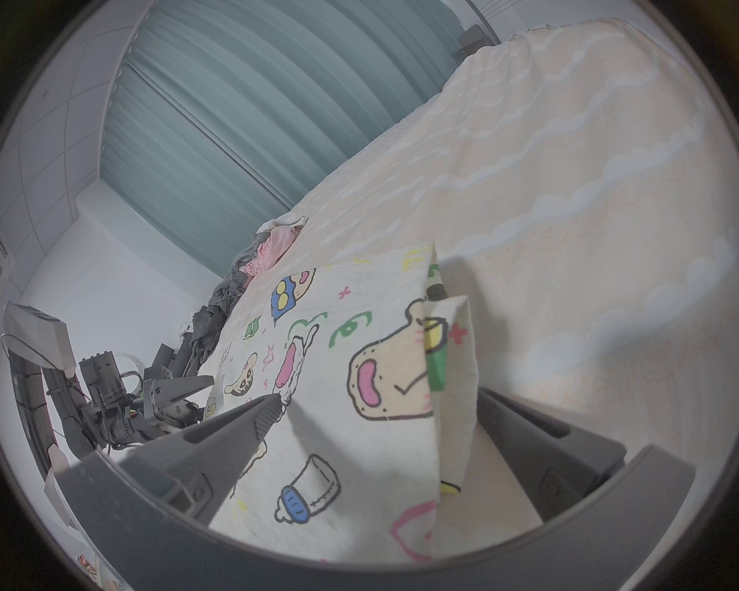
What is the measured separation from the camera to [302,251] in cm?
38.1

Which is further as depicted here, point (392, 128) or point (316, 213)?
point (392, 128)

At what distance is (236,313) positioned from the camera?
0.574 metres

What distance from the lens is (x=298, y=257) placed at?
14.84 inches

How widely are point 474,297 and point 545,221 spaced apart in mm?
63

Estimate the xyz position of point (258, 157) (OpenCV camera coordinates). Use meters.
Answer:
(-0.821, -1.030, 1.186)

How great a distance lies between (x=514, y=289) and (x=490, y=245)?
0.035 metres

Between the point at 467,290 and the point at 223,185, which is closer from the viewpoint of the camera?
the point at 467,290

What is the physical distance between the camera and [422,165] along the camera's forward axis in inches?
9.10

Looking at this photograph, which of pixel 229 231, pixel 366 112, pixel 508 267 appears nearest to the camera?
pixel 508 267

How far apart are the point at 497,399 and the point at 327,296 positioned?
3.53 inches

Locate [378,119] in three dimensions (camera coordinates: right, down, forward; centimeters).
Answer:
(6.1, -109.4, 98.8)

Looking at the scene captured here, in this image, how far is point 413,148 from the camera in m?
0.302

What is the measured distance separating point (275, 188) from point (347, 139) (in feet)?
2.281

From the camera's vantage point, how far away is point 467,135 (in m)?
0.176

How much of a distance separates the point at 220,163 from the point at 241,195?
12.96 inches

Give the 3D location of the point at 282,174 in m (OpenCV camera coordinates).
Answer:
(-0.656, -0.921, 1.297)

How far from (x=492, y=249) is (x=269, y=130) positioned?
5.348 feet

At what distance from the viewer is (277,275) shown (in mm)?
409

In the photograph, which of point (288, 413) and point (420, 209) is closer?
point (288, 413)

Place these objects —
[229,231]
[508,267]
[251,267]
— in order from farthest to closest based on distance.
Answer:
[229,231], [251,267], [508,267]

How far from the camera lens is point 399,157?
32.4 cm

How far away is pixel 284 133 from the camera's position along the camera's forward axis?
105.7 centimetres
